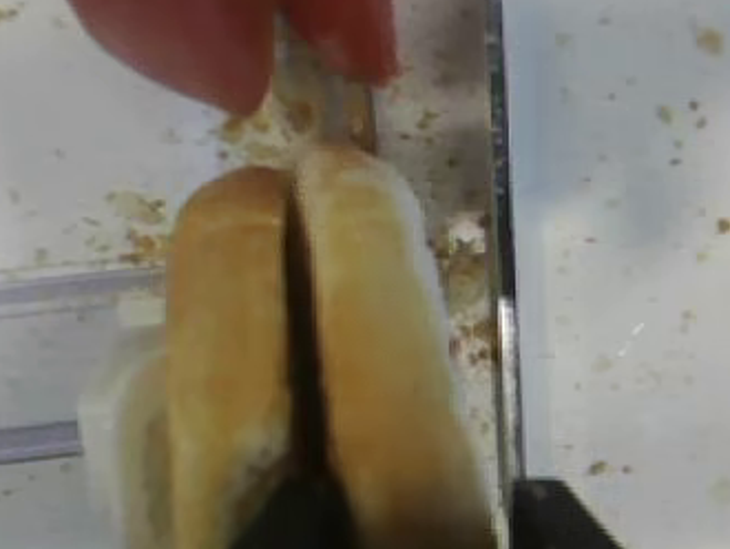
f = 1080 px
> How far does the camera sit from the point at <434, 175> in centimeters? Format: JSON
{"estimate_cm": 19.5}
> how about the point at <706, 477>, is it farther than 10 centimetres from the camera
Format: JSON
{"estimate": true}
> camera to the point at <158, 167> distance pls
Measure in centimeters. Format: JSON
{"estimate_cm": 19.5}
> How far back from the lens is the point at <51, 136> in centimeters? Format: JSON
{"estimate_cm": 19.3}
> Tell me the distance from the camera to the point at <169, 114>. Measure in centimeters. Format: JSON
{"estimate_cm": 19.2}
> what is distance of the point at <430, 74> to the camera
Measure in centimeters. Format: JSON
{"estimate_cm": 18.9}
> Find the depth of the point at <525, 291>. Measure in centimeters. Format: JSON
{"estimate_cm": 20.0}
> What's the straight distance from the point at <706, 477> over to the point at <158, 167> in centimeters? Format: JSON
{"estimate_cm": 12.2}
